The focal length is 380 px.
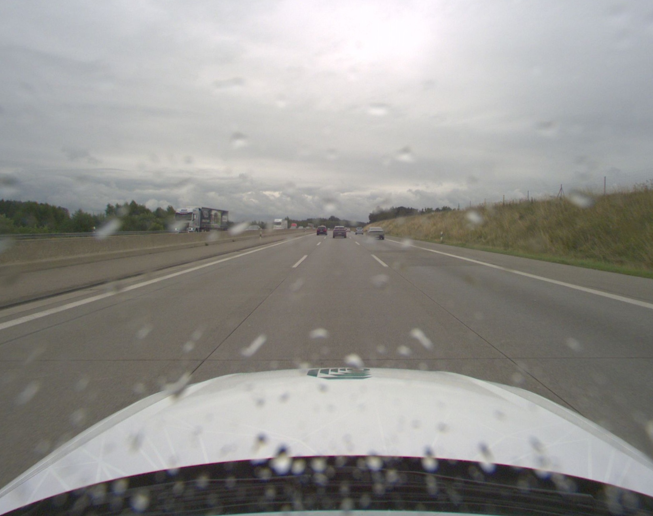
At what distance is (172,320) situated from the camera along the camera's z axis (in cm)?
654

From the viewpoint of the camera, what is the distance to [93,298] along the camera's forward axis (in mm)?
8515

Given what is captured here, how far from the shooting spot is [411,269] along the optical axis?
13.3 meters

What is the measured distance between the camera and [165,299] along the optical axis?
27.0 feet

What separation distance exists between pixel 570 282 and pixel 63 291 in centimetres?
1272

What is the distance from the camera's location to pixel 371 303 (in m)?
7.53

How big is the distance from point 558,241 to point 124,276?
22.3m

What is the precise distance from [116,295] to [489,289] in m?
8.57

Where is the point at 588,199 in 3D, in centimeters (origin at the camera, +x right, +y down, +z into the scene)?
(1666, -369, 2377)

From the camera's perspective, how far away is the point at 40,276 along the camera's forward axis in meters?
10.7

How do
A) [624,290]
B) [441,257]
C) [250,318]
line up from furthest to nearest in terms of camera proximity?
[441,257]
[624,290]
[250,318]

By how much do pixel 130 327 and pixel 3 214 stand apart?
70.1 meters

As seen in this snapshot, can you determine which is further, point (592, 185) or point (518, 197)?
point (518, 197)

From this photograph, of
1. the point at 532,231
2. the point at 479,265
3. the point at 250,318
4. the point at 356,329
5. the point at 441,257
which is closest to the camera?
the point at 356,329

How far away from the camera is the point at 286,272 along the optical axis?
12.7 m

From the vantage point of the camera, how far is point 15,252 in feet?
35.2

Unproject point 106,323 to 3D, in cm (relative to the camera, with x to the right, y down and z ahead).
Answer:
(-349, 100, 630)

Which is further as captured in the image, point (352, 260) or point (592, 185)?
point (592, 185)

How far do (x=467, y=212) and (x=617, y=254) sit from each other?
31.2 meters

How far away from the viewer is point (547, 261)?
15.7 metres

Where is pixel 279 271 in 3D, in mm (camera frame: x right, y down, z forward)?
(-1612, 413, 13241)

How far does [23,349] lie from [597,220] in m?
24.4

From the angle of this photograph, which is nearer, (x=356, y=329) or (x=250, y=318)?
(x=356, y=329)
